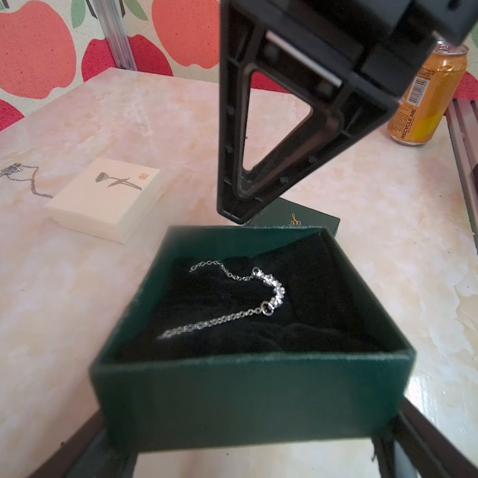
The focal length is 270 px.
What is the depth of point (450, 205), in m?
0.326
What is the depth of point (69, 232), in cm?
30.7
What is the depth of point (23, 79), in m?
0.494
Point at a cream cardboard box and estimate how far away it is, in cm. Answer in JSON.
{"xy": [101, 206], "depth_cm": 28.2}
